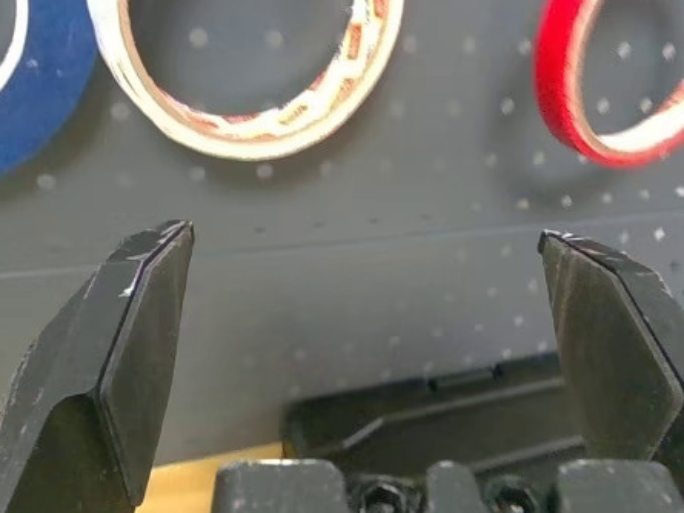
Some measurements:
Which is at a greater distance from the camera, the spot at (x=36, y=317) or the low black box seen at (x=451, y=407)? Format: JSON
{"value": "low black box seen at (x=451, y=407)"}
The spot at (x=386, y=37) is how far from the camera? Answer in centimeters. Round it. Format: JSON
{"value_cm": 20}
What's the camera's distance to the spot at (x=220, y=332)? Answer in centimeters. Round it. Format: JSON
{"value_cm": 26}
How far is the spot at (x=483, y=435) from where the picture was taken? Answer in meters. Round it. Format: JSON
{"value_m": 0.29}
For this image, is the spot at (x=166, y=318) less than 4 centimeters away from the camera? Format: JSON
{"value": false}
